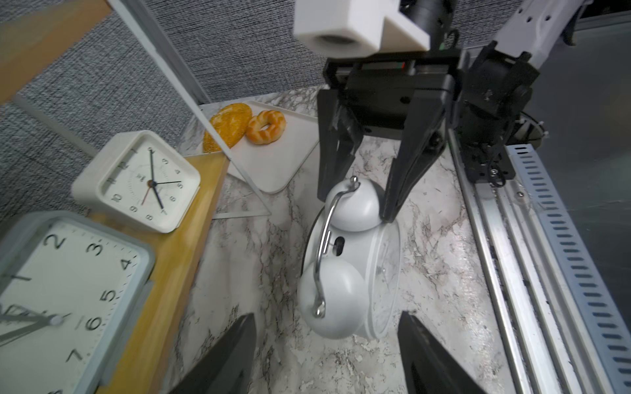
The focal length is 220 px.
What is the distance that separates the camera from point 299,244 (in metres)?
0.39

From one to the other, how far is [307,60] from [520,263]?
0.65 meters

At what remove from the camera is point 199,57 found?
0.65m

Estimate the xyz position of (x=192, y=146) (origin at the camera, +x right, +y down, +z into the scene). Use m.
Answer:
(-0.364, -0.140, 0.612)

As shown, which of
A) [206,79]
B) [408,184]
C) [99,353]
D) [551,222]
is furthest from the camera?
[206,79]

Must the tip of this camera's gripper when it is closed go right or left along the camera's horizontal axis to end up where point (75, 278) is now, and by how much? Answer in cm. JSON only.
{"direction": "left", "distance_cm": 20.5}

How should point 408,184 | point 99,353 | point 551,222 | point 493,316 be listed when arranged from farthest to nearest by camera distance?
point 551,222
point 493,316
point 99,353
point 408,184

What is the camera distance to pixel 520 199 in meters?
0.36

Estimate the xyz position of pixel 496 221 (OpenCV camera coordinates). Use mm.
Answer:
(274, 31, 348)

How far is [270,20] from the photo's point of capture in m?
0.57

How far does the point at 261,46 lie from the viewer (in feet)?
2.02

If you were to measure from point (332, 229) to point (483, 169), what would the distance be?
362 mm

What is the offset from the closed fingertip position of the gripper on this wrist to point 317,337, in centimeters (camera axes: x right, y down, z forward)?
(-0.7, 13.4, 22.1)

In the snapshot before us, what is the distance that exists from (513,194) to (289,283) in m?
0.39

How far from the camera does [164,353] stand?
0.20 m

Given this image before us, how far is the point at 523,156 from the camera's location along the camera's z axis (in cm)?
39.5

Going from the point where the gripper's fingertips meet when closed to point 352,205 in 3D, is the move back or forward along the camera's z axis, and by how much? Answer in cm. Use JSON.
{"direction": "forward", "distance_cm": 5.2}

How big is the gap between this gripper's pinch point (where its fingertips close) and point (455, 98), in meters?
0.15

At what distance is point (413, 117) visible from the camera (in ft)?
0.44

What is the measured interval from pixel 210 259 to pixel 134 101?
47.0 centimetres

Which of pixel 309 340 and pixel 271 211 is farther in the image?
pixel 271 211

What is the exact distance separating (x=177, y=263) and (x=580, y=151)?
25.04 inches

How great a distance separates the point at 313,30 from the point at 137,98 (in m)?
0.70

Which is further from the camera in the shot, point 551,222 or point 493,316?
point 551,222

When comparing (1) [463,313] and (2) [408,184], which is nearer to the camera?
(2) [408,184]

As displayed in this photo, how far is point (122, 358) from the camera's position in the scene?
0.20 metres

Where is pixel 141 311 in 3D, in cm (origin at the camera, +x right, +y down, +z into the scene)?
(-17.7, 10.1, 21.4)
